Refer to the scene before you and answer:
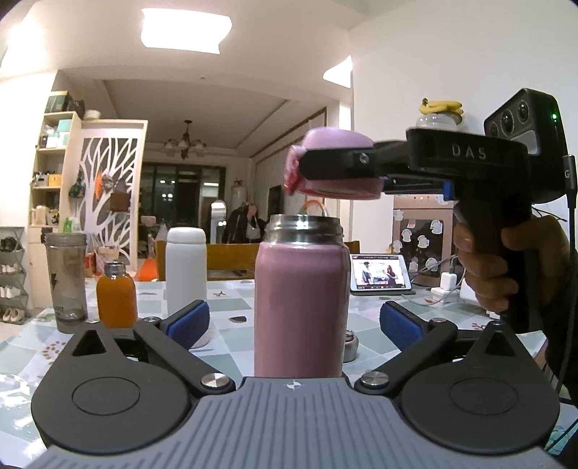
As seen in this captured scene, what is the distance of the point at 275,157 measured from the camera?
5355mm

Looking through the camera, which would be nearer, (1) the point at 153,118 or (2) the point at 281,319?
(2) the point at 281,319

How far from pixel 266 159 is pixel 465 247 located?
5920 mm

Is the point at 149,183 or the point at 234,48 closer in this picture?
the point at 234,48

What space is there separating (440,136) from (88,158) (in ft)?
10.95

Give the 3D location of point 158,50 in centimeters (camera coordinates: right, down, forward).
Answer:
(-143.2, -195.6, 203.6)

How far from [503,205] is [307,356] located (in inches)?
7.14

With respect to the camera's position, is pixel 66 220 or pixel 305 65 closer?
pixel 66 220

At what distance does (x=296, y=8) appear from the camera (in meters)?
1.62

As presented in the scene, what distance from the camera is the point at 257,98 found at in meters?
3.75

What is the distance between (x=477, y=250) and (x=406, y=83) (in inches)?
59.54

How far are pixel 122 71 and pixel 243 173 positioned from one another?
4214mm

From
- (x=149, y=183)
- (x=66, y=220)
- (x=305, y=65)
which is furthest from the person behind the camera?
(x=149, y=183)

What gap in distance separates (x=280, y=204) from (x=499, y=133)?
15.835ft

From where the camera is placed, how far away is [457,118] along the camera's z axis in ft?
3.07

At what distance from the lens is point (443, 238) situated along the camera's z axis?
0.87 m

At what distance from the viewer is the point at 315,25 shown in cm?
186.3

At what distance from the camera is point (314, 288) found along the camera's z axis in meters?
0.17

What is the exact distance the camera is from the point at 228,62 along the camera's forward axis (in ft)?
8.19

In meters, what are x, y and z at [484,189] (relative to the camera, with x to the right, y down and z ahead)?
(0.138, -0.036, 0.162)

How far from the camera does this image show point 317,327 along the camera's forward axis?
17.2 cm

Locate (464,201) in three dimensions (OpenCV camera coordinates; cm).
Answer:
(12.7, -2.8, 17.5)

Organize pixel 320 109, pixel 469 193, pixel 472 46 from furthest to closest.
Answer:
pixel 320 109, pixel 472 46, pixel 469 193
